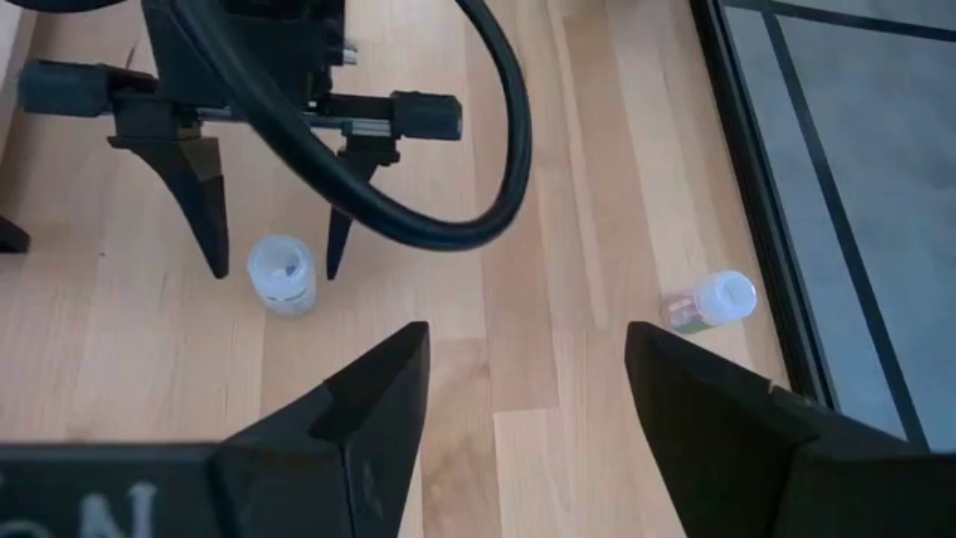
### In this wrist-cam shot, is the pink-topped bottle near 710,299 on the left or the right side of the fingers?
Right for the pink-topped bottle near 710,299.

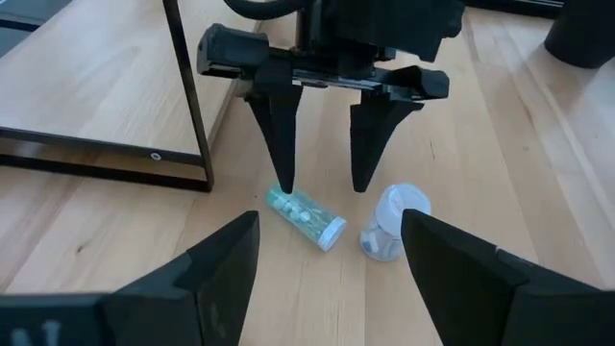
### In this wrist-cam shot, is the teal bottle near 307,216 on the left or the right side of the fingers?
Left for the teal bottle near 307,216.

